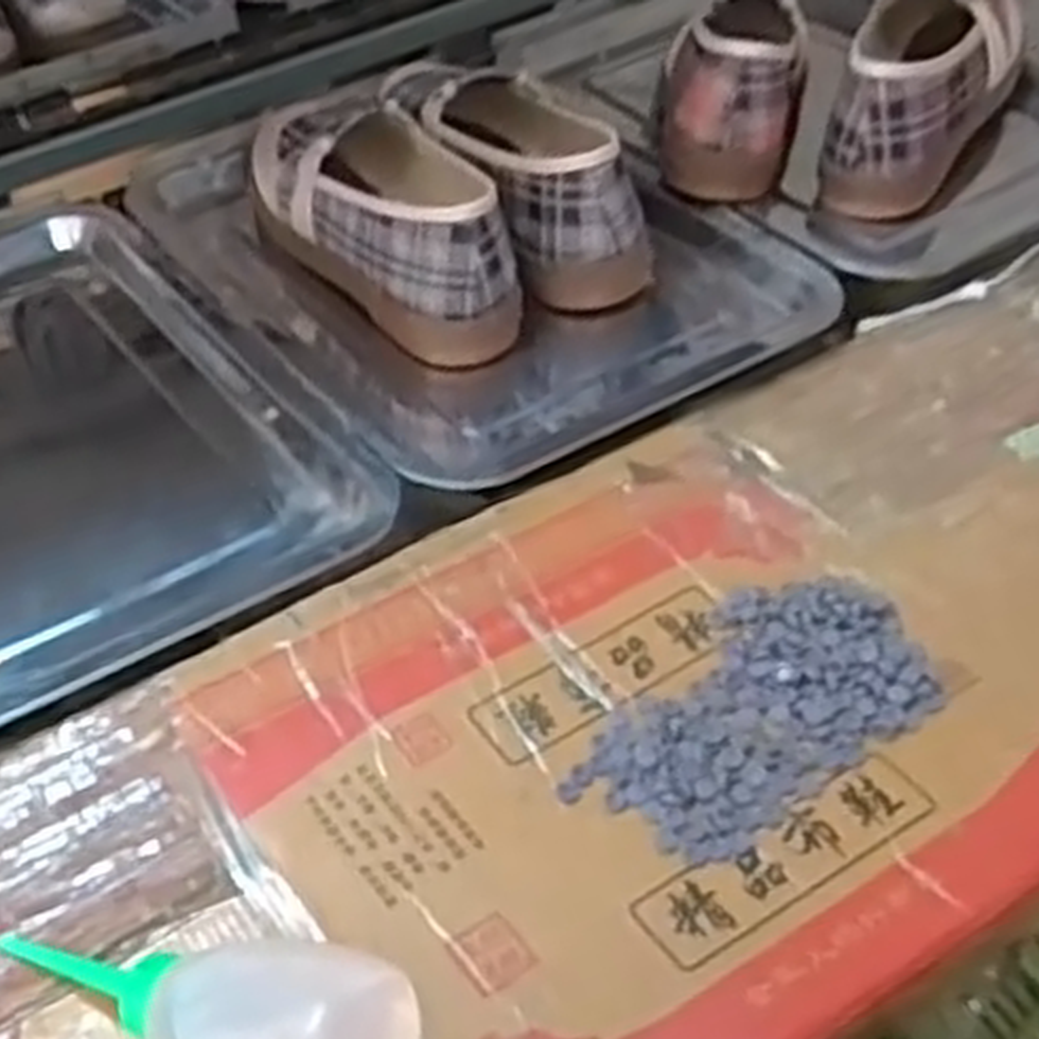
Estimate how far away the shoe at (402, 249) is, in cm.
74.5
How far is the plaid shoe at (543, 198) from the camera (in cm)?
76.6
